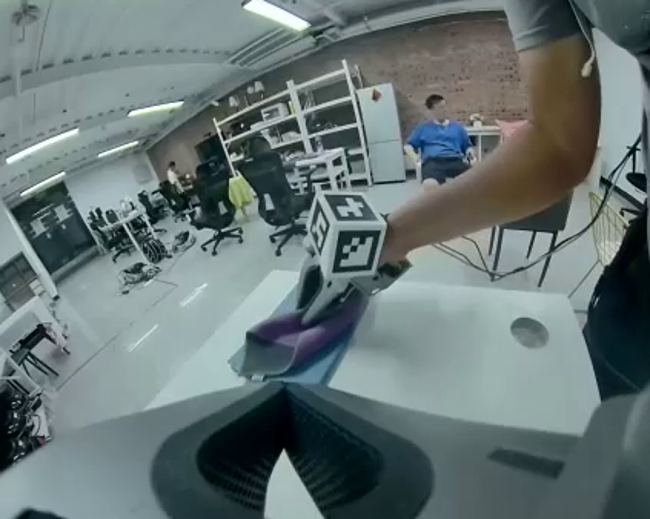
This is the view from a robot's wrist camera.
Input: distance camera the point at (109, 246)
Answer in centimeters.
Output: 382cm.
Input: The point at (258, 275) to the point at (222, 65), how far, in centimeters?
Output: 373cm.
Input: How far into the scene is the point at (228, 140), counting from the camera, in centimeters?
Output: 439cm.
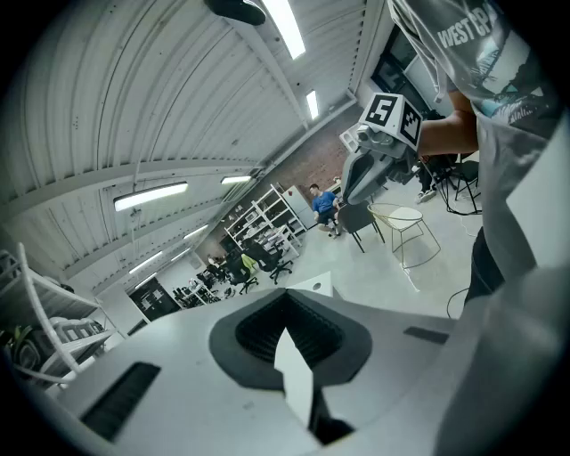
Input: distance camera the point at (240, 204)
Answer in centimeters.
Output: 558cm.
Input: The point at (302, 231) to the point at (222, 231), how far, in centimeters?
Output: 334cm.
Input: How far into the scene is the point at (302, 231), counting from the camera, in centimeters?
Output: 491cm.
